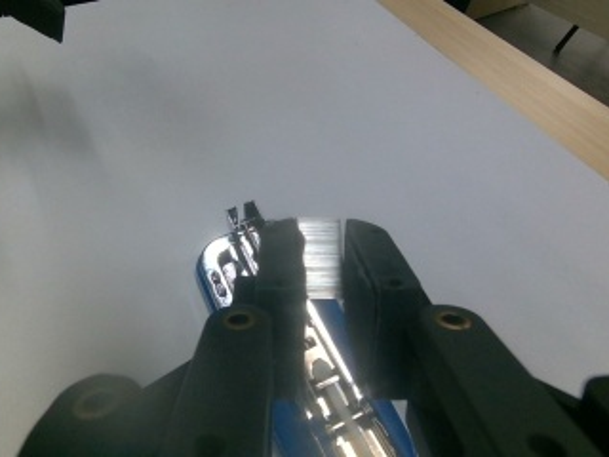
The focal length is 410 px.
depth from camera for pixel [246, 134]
Close to 287 mm.
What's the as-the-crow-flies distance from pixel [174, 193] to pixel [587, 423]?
Best guess: 232 mm.
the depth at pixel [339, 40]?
Around 367 mm.
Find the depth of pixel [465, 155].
I'd estimate 281 mm.
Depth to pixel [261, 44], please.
The camera is 359 mm from pixel [261, 44].
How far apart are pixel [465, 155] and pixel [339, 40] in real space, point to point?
Around 163 mm, point to point.
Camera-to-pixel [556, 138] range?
Estimated at 327 mm.
